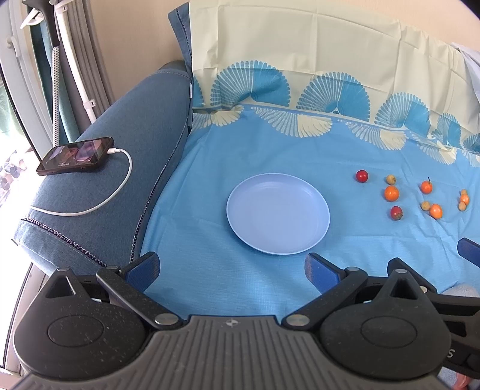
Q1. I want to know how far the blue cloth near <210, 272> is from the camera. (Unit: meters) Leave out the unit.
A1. 0.346

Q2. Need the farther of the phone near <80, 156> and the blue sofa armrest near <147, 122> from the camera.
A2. blue sofa armrest

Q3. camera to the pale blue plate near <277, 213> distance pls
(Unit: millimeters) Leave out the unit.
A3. 426

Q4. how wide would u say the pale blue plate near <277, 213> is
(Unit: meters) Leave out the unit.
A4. 0.197

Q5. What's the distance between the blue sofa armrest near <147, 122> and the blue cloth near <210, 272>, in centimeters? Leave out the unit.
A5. 33.4

